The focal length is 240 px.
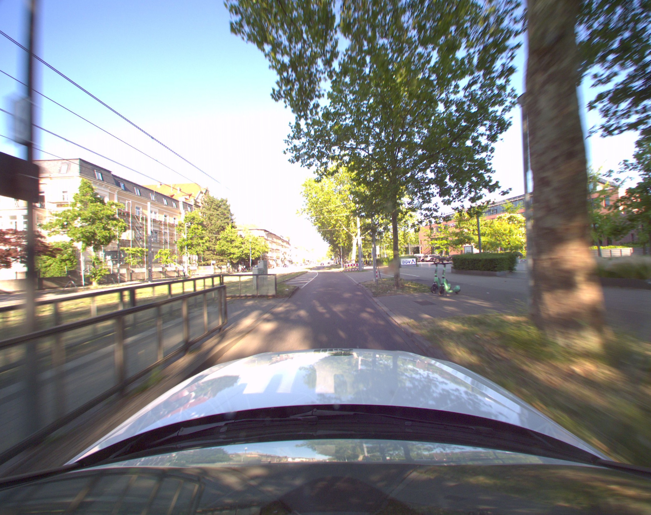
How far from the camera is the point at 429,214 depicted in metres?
13.1

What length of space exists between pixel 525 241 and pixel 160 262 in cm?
5966

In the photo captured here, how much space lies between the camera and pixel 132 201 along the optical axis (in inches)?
1791

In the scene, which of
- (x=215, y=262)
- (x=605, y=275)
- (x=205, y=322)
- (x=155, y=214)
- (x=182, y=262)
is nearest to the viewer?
(x=205, y=322)

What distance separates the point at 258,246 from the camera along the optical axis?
3127 inches

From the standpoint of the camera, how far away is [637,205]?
11799mm

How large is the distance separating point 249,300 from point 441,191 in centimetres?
881

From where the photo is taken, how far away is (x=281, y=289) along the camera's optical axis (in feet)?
36.1

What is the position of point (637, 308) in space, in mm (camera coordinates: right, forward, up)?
(6649, 5261, -1114)

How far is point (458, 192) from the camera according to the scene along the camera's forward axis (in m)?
11.4

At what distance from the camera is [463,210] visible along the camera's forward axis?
37.6 ft

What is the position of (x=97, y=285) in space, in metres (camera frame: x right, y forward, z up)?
(-23.54, 24.64, -2.94)

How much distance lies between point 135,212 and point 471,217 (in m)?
56.2

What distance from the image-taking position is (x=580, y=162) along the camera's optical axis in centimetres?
299

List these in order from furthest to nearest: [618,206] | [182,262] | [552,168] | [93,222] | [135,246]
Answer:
[182,262] → [135,246] → [93,222] → [618,206] → [552,168]

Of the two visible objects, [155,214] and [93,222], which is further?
[155,214]

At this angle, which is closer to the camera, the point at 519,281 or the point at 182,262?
the point at 519,281

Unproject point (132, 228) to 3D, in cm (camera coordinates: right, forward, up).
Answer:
(-3667, 4522, 498)

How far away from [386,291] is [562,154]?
768 cm

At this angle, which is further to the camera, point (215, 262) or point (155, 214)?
point (215, 262)

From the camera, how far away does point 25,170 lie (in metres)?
2.09

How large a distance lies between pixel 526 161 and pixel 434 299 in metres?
5.43

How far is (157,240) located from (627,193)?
209ft
